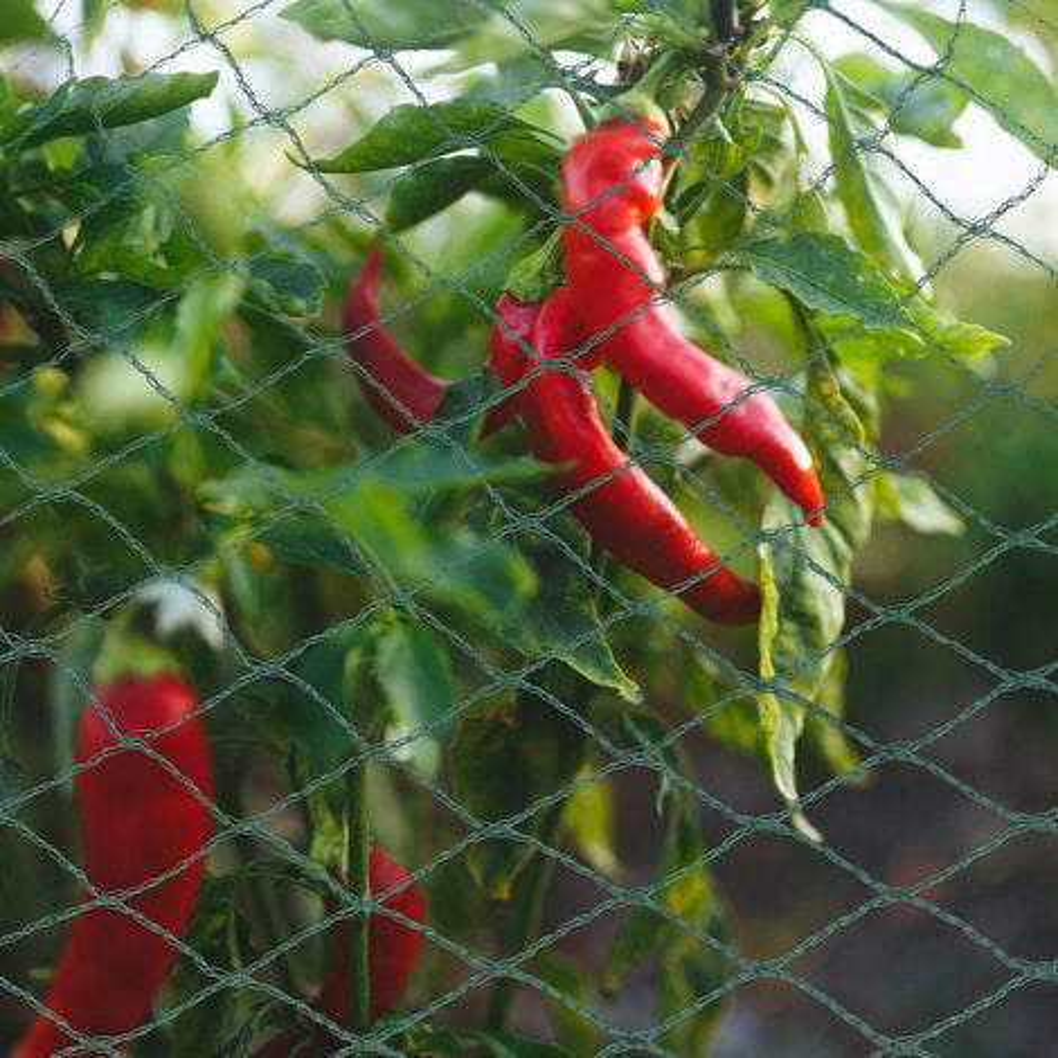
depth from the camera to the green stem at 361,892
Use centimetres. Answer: Approx. 69.1 cm
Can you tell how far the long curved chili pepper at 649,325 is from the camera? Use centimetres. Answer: Approx. 63.8 cm
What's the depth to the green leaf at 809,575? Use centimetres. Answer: Approx. 68.7 cm
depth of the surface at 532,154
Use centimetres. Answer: Approx. 68.7 cm
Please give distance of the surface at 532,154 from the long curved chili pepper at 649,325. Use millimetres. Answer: Approx. 81 mm
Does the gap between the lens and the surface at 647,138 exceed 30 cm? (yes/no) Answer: Yes
